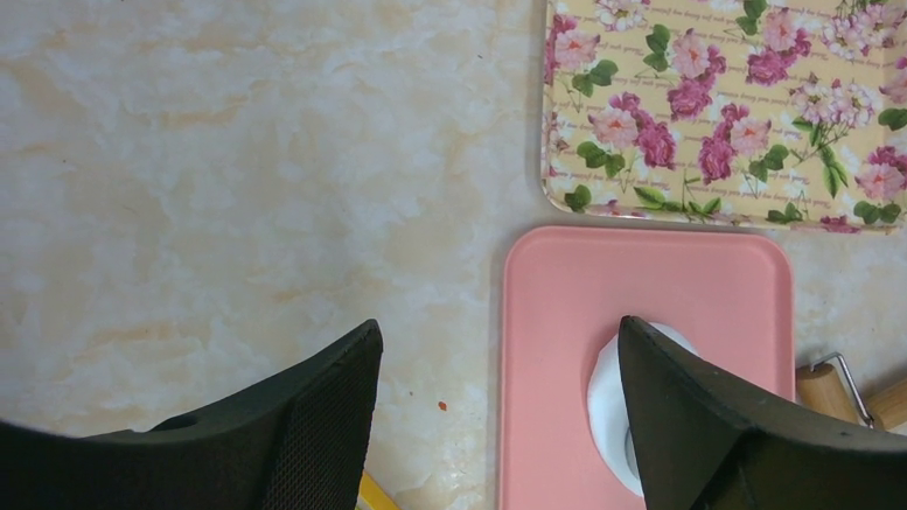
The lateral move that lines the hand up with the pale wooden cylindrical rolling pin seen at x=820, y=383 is 0.228 m to the right.
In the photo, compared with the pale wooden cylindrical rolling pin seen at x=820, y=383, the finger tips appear higher.
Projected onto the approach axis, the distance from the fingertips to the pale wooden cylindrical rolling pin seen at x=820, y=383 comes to 0.086 m.
